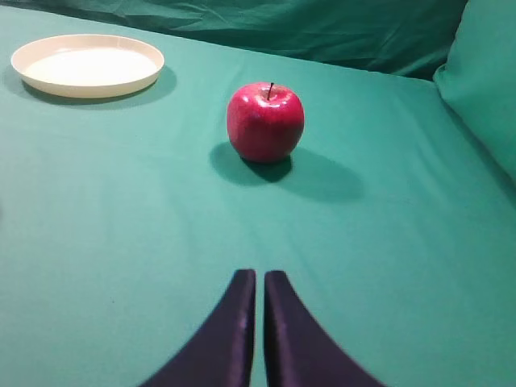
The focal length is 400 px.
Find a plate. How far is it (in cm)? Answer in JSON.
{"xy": [86, 64], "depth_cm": 55.6}
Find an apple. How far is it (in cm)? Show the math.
Location: (266, 114)
Edges: (265, 82), (265, 162)
Apparent span = 162 - 82 = 80 px
Physical span ~ 8.1 cm
Distance from the camera = focal length * physical span / apparent span = 400 * 8.1 / 80 = 40.5 cm
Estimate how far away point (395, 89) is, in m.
0.614
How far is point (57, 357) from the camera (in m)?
0.233
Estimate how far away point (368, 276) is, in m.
0.307
